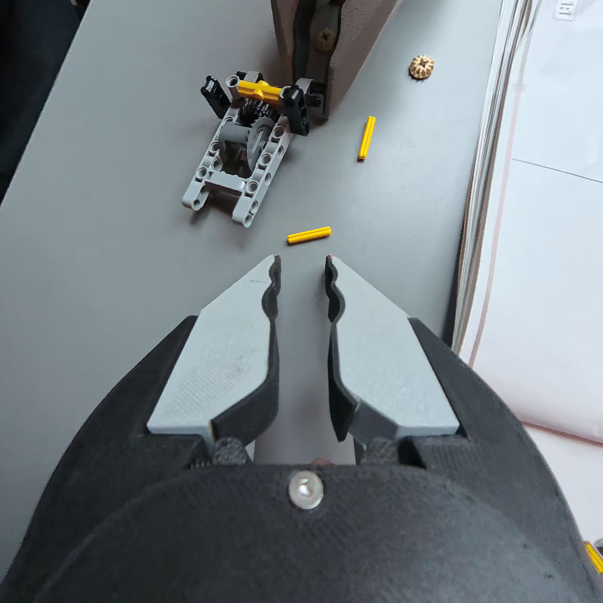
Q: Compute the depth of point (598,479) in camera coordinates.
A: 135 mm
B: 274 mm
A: A
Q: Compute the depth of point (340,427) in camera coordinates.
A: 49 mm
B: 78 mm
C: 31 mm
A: B
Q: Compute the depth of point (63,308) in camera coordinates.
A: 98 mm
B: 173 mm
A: B
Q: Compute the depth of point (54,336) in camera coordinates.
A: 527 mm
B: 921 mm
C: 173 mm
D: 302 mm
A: C
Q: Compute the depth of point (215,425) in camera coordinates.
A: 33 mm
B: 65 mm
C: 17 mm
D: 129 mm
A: B
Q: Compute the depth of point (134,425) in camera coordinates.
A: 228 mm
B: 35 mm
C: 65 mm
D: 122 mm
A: C
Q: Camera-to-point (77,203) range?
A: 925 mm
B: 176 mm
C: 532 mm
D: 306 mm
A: B
